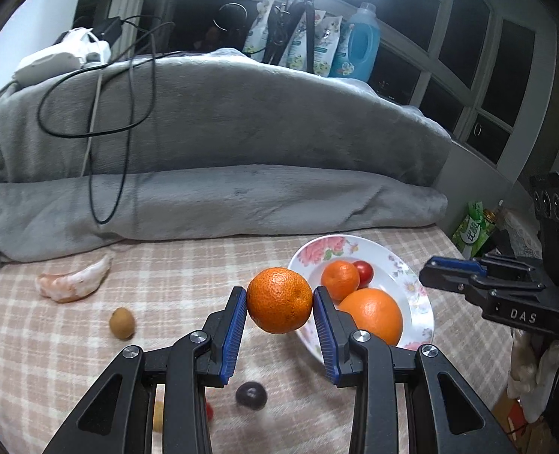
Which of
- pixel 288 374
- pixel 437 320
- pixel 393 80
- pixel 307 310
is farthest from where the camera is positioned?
pixel 393 80

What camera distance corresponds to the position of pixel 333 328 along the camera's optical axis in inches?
3.23

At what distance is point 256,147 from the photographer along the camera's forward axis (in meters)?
0.27

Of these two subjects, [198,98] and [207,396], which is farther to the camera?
[198,98]

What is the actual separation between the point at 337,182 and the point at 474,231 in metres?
0.63

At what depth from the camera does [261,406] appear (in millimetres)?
136

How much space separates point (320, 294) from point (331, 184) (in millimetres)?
231

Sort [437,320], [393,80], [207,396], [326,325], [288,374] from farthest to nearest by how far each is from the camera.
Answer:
[393,80] → [437,320] → [288,374] → [207,396] → [326,325]

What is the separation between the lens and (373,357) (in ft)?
0.21

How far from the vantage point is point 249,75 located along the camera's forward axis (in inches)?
8.25

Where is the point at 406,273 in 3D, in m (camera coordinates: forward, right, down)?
(0.256, 0.160, 0.058)

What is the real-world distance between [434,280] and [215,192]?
0.23 metres

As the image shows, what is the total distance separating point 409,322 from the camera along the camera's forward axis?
8.43 inches

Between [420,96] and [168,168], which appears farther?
[420,96]

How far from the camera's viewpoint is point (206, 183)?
0.804ft

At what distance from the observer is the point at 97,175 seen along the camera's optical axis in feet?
0.67

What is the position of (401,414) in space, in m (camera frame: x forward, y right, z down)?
(0.143, 0.119, 0.181)

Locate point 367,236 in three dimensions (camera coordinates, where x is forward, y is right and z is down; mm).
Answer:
(349, 141, 14)

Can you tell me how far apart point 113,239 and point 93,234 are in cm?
2.6

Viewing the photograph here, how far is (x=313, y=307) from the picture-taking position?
11.5 centimetres

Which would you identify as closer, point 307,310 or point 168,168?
point 307,310

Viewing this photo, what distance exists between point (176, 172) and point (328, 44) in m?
0.59

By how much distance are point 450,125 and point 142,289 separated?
2.11 meters
